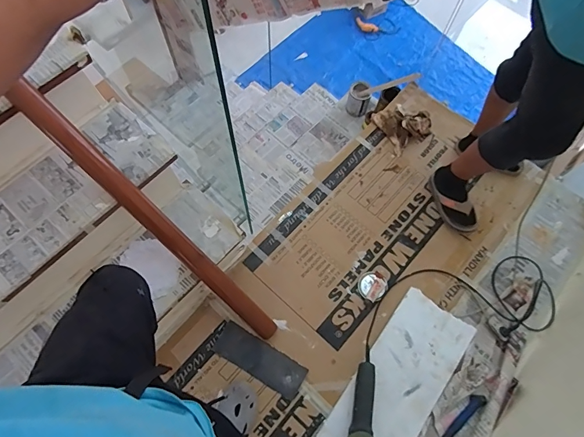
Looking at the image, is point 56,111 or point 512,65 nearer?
point 56,111

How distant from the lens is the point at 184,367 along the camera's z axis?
1255mm

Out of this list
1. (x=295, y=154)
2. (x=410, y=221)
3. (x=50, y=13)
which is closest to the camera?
(x=50, y=13)

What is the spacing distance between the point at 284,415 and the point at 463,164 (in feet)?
3.31

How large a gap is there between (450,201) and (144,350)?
47.45 inches

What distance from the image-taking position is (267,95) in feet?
8.18

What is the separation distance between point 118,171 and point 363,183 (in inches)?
35.24

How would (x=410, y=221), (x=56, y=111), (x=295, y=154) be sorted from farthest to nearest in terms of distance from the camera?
(x=295, y=154) > (x=410, y=221) > (x=56, y=111)

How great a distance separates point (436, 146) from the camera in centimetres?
160.1

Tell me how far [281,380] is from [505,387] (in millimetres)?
703

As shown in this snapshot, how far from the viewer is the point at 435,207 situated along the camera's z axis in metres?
1.48

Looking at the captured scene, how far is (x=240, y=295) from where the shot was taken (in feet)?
3.86

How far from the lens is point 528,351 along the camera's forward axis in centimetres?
129.0

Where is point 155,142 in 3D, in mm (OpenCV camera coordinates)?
(-392, -218, 1113)

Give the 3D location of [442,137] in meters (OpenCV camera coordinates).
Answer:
(0.630, -0.342, 1.621)

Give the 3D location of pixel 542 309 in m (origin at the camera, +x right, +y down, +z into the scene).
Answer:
(0.873, 0.317, 1.345)

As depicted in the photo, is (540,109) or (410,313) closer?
(540,109)

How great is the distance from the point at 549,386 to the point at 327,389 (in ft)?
2.14

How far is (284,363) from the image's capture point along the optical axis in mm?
1267

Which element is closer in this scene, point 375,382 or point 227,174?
point 375,382

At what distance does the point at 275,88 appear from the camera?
2482 millimetres

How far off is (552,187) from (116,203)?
161.3cm

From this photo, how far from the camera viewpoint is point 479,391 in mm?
1229
